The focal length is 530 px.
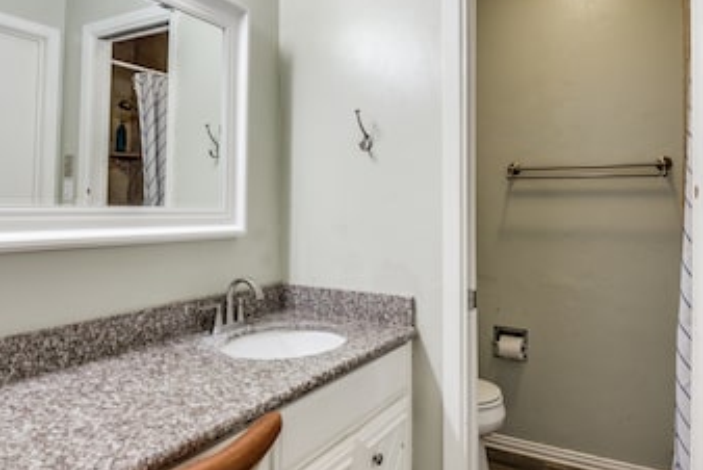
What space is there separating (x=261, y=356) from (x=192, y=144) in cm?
69

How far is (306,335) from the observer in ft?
5.57

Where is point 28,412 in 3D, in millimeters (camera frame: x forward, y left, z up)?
(955, 607, -331)

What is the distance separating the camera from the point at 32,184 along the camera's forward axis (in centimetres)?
118

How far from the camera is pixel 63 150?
48.7 inches

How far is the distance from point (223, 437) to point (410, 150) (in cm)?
108

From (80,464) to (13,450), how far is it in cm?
14

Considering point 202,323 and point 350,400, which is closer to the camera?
point 350,400

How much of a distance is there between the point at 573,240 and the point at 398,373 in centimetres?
123

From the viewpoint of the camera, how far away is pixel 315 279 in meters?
1.92

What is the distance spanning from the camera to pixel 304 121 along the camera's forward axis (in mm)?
1916

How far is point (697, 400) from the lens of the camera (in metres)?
1.39

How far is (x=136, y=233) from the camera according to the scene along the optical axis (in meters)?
1.40

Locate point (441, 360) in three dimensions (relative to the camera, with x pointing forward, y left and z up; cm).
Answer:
(170, -27, -39)

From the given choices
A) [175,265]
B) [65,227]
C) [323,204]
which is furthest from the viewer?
[323,204]

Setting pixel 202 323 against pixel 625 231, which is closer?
pixel 202 323

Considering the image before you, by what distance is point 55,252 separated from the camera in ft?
4.04

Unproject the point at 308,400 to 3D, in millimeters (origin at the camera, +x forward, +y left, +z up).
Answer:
(1207, 103, -372)

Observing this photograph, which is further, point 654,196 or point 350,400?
point 654,196

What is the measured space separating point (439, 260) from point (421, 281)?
0.09 meters

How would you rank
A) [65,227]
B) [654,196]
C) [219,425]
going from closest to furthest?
[219,425]
[65,227]
[654,196]

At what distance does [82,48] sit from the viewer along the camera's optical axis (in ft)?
4.18

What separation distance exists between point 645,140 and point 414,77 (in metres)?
1.18
